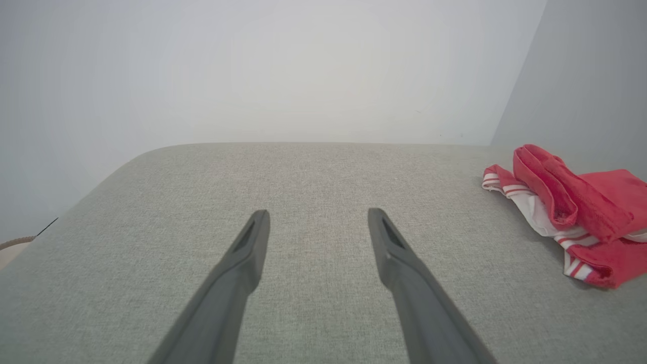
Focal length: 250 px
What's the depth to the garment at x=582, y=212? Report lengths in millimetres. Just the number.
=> 222
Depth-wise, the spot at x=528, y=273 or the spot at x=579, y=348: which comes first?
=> spot at x=579, y=348
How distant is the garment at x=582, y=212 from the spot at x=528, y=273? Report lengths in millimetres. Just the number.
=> 76
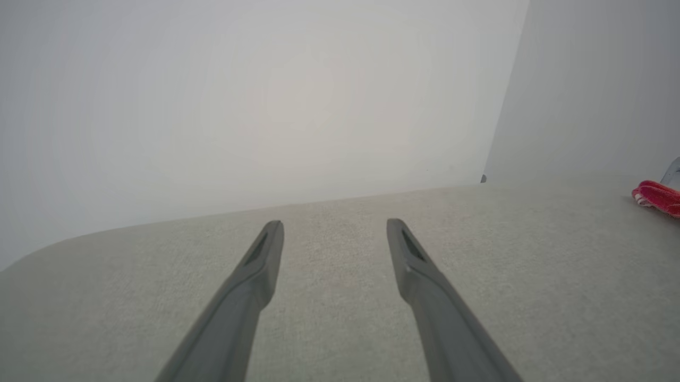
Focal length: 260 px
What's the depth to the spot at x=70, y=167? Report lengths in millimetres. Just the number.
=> 449
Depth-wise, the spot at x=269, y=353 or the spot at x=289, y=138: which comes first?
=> spot at x=269, y=353
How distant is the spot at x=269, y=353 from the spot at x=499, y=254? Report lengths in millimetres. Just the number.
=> 233
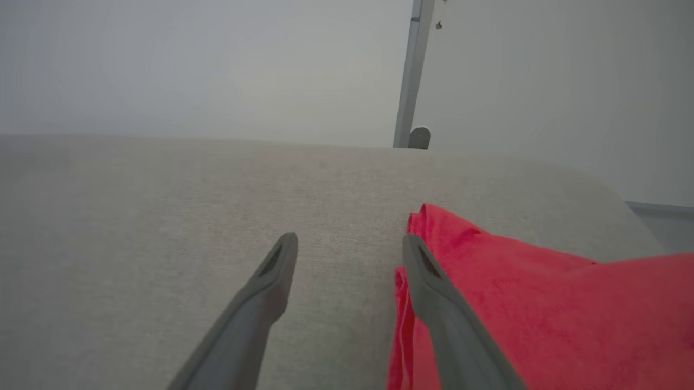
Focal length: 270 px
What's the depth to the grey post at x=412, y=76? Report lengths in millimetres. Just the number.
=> 466
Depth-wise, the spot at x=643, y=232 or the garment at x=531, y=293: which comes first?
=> garment at x=531, y=293
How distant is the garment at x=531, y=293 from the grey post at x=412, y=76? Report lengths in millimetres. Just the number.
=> 395
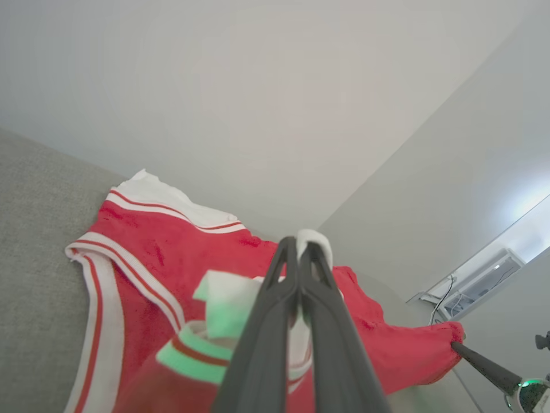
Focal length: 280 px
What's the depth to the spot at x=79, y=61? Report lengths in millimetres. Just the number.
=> 388
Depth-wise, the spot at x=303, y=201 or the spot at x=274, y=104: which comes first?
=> spot at x=274, y=104
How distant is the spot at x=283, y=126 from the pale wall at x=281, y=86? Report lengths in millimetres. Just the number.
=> 75
